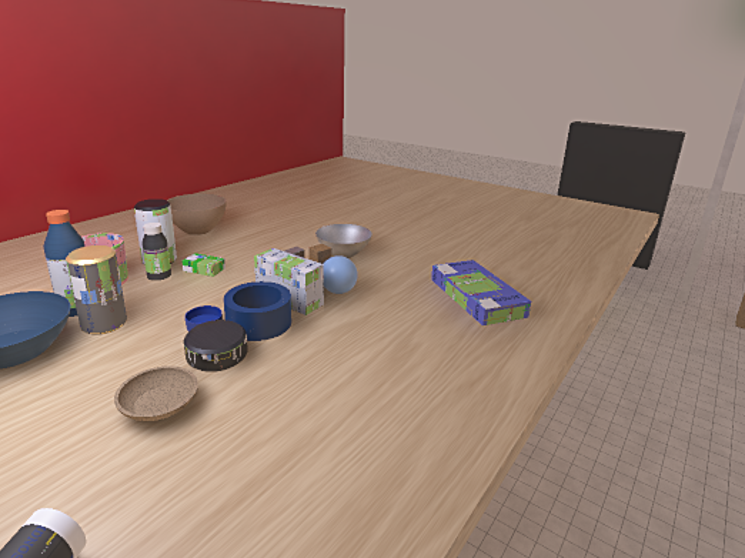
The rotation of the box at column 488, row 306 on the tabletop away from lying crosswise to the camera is 68 deg.
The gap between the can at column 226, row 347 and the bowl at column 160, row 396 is 2.6 centimeters.
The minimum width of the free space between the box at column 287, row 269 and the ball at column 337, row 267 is 2.1 centimeters.
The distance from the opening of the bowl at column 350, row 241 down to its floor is 4.2 centimeters.
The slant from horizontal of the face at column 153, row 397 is 1 deg.
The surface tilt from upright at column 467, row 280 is 90 deg.
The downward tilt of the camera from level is 26 deg.
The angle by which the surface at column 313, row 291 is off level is 90 deg.
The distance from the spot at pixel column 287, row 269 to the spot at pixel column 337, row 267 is 9.1 centimeters.
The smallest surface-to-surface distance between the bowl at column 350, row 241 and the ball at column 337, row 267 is 8.1 centimeters.
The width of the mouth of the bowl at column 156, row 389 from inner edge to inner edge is 8.6 centimeters.
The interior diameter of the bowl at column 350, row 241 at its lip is 11.5 centimeters.
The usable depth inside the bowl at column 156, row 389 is 1.8 centimeters.
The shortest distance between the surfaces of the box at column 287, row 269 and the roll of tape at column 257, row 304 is 1.1 centimeters.
